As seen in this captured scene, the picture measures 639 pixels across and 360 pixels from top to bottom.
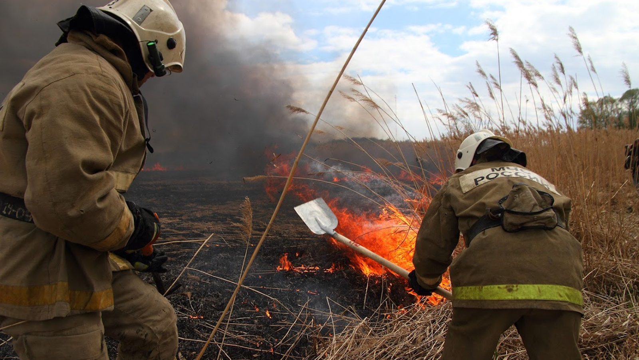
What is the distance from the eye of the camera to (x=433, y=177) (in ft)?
15.4

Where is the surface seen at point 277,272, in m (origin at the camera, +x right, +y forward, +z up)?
(-0.47, 4.02, -1.03)

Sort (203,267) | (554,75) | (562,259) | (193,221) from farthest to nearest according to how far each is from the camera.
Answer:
(193,221)
(554,75)
(203,267)
(562,259)

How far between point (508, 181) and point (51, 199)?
86.0 inches

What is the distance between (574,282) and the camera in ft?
5.87

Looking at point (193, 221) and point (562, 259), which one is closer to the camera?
point (562, 259)

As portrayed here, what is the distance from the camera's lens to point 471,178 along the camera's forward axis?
2182mm

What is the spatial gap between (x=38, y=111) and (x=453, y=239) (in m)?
2.17

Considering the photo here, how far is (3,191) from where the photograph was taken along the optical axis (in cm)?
142

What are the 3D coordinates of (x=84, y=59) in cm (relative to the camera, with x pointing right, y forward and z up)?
(-99, 151, 51)

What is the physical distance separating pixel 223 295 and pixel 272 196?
14.3 feet

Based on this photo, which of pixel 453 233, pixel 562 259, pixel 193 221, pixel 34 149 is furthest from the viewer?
pixel 193 221

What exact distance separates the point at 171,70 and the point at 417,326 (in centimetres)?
272

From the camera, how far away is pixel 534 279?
1776 mm

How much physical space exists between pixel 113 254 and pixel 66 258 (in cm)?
41

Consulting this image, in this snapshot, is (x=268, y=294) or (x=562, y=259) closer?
(x=562, y=259)

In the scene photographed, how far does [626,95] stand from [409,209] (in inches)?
163

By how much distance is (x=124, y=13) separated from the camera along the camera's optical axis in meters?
1.86

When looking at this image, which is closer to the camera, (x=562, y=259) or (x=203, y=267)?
(x=562, y=259)

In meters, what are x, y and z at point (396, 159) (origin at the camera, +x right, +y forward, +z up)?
(0.91, 4.24, 0.24)

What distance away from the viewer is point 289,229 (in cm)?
544

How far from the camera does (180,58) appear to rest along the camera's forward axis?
7.14ft

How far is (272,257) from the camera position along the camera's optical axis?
4.32 metres
